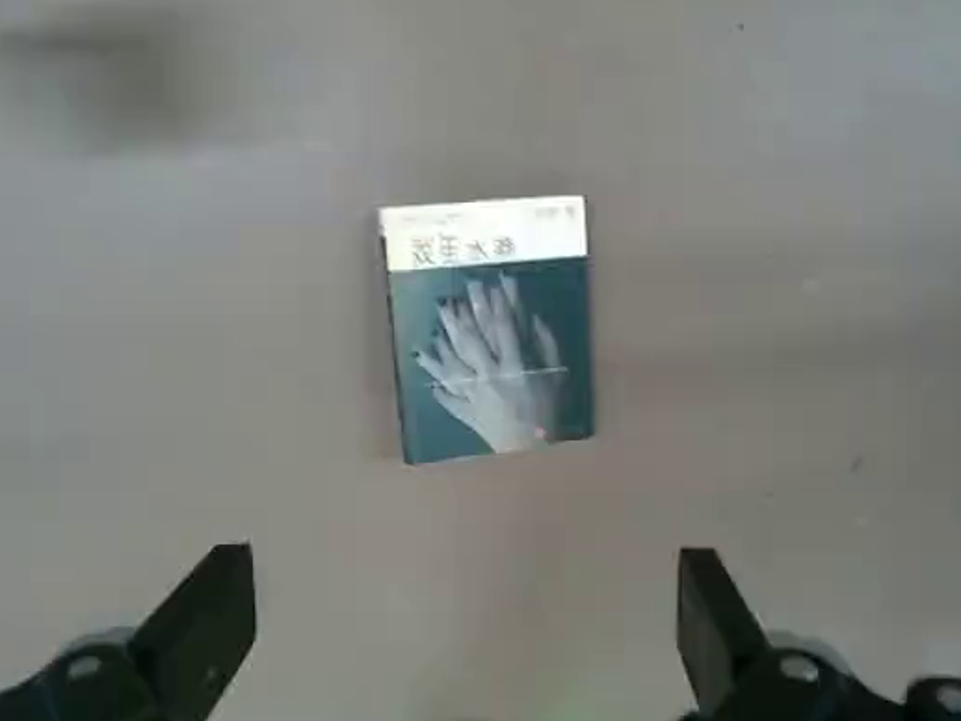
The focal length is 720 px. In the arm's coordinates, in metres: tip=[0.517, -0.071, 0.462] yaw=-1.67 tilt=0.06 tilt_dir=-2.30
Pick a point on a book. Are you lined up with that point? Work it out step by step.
Book: at (487, 275)
Going straight down, the gripper lands at: (482, 300)
Error right in the picture ≈ 0.005 m
Error up in the picture ≈ 0.021 m
Picture right, in the arm's axes = (cos(yaw), sin(yaw)) = (cos(-1.67), sin(-1.67)) = (-0.099, -0.995)
Picture up, in the arm's axes = (-sin(yaw), cos(yaw)) = (0.995, -0.099)
Move = error right · picture right + error up · picture up = 0.005 · (-0.099, -0.995) + 0.021 · (0.995, -0.099) = (0.020, -0.007) m
Goal = tip + move = (0.517, -0.071) + (0.020, -0.007) = (0.537, -0.078) m
Distance to move = √(0.020² + (-0.007)²) = 0.021 m
Lined up (within 0.02 m)? 0.021 ≥ 0.02, so no
